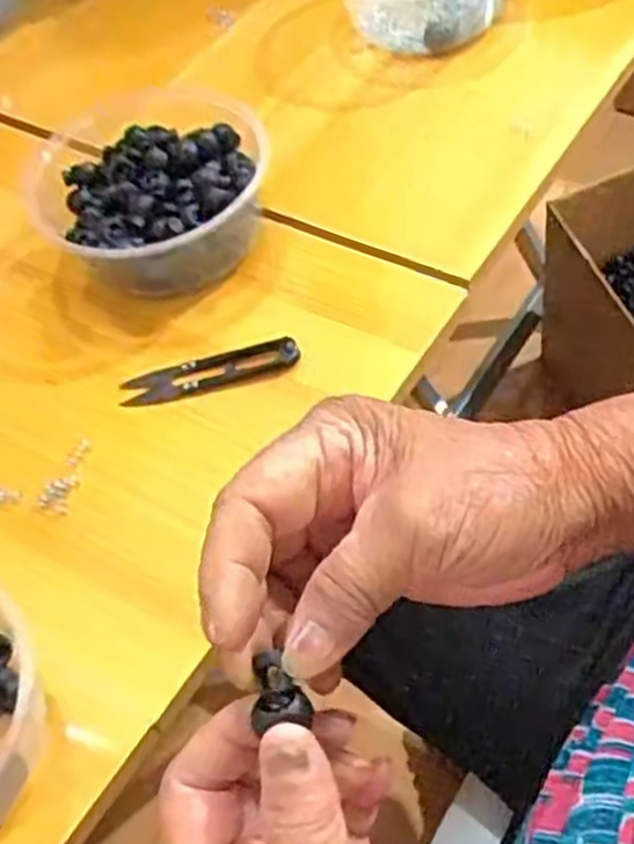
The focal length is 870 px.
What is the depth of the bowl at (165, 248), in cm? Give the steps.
Edge pixels: (28, 188), (260, 188)
True size ≈ 14.1 cm
Size in pixels = 260 - 28 = 232 px
Depth = focal length · true size / size in pixels = 870 · 14.1 / 232 = 52.9 cm
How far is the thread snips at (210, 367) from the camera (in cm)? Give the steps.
Edge pixels: (125, 398), (300, 352)
True size ≈ 10.2 cm
Size in pixels = √((300 - 125)² + (398 - 352)²) = 181 px
Depth = focal length · true size / size in pixels = 870 · 10.2 / 181 = 49.0 cm
